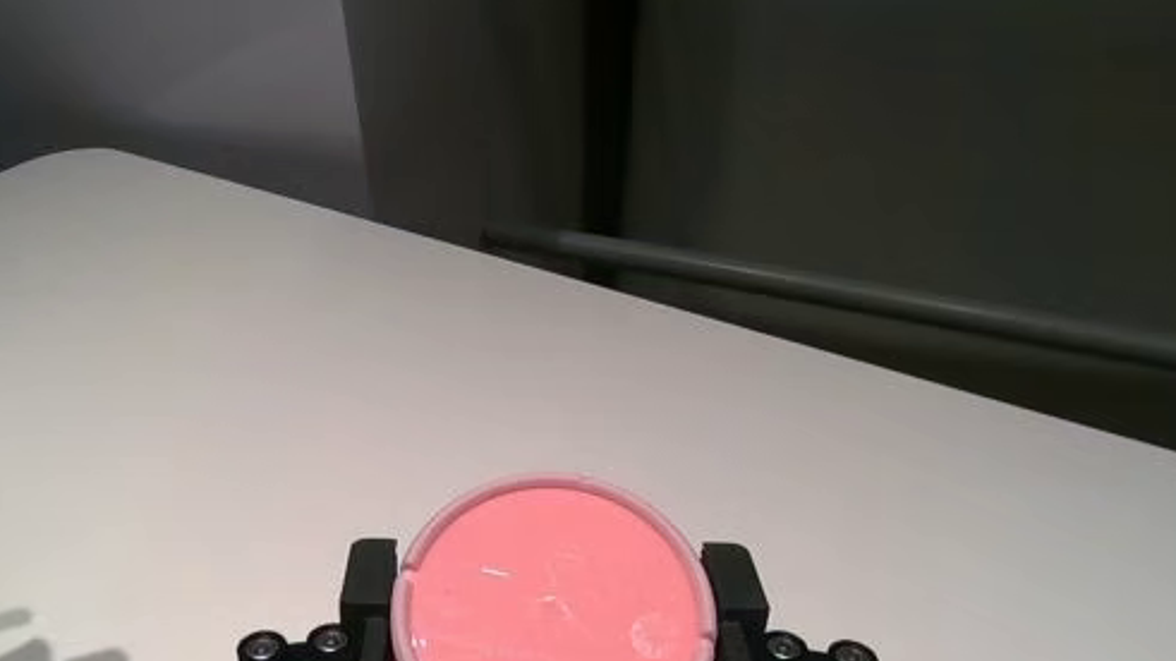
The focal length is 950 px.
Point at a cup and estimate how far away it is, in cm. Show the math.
Pixel: (549, 643)
Opposite edges: (391, 632), (714, 615)
Apparent size = sqrt((714 - 391)**2 + (632 - 615)**2) = 323 px
Physical size ~ 5.3 cm
Depth = focal length * physical size / apparent size = 950 * 5.3 / 323 = 15.6 cm
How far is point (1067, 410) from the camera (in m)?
0.849
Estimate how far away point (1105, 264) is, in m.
0.788
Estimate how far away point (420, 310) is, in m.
0.499
